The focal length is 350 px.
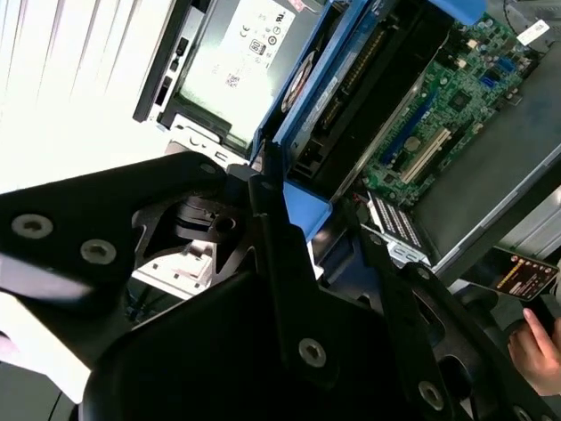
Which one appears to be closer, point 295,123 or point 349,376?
point 349,376

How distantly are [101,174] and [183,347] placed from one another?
0.048 metres

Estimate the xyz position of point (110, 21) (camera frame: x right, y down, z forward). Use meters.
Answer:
(-0.206, -0.229, 0.422)

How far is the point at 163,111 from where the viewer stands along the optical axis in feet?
1.000

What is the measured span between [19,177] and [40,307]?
0.595m

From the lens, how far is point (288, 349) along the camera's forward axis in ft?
0.208

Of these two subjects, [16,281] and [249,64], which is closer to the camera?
[16,281]

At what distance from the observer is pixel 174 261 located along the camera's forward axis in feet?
1.883

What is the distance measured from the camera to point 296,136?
151 mm

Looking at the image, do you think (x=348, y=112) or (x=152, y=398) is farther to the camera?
(x=348, y=112)

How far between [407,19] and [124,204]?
11.2 cm

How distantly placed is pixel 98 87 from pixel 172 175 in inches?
17.67

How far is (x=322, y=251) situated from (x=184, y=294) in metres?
0.548

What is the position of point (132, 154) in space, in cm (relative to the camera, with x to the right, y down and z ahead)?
(-21.4, -8.1, 50.7)

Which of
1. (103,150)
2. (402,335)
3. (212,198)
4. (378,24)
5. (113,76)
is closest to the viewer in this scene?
(402,335)

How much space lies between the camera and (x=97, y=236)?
2.75 inches

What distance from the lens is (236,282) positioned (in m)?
0.081

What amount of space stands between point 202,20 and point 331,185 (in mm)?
203

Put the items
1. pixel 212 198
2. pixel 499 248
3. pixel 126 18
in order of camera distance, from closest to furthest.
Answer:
pixel 212 198
pixel 126 18
pixel 499 248

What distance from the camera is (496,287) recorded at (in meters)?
0.585

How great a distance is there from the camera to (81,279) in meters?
0.062

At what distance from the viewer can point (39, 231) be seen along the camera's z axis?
0.213 ft

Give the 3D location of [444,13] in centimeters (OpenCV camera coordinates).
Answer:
(5.7, -6.8, 12.0)
